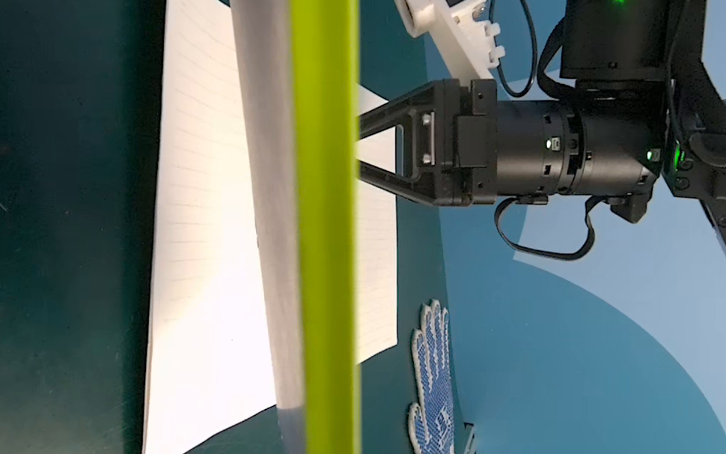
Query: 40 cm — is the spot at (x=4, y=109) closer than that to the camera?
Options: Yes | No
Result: Yes
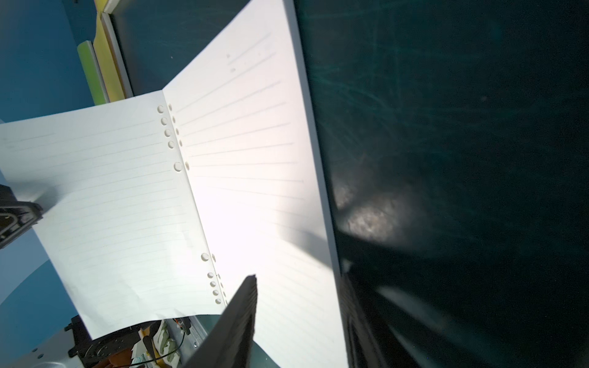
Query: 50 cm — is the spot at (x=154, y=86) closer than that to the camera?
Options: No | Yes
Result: Yes
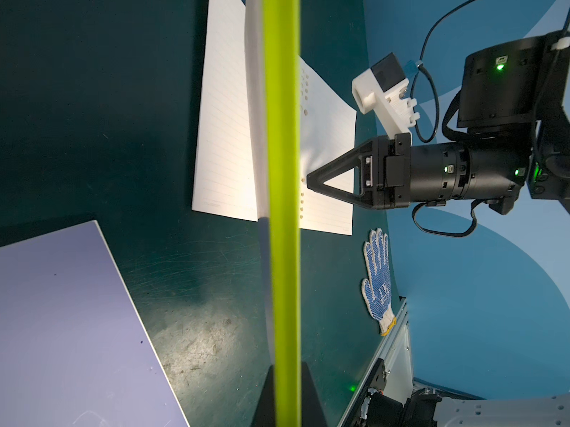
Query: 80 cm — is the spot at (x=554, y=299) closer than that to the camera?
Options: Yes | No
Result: Yes
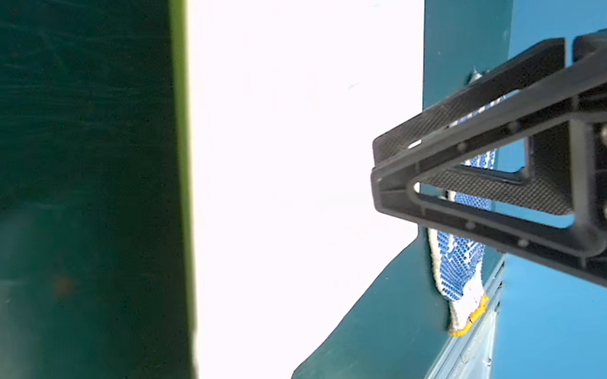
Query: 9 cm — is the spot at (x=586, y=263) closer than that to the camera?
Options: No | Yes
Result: No
